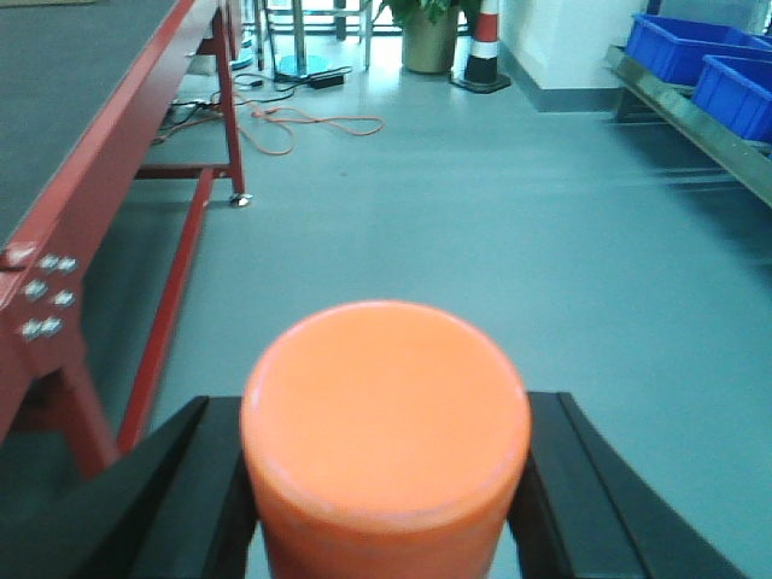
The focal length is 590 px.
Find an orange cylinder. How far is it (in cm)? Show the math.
Location: (386, 446)
Opposite edges: (240, 439), (530, 439)
Span in pixels = 530 − 240 = 290 px
Physical span ≈ 4.6 cm
Distance = focal length × physical span ÷ span in pixels = 590 × 4.6 ÷ 290 = 9.4 cm
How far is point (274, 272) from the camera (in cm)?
177.1
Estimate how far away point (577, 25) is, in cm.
244.8
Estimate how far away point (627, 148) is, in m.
2.45
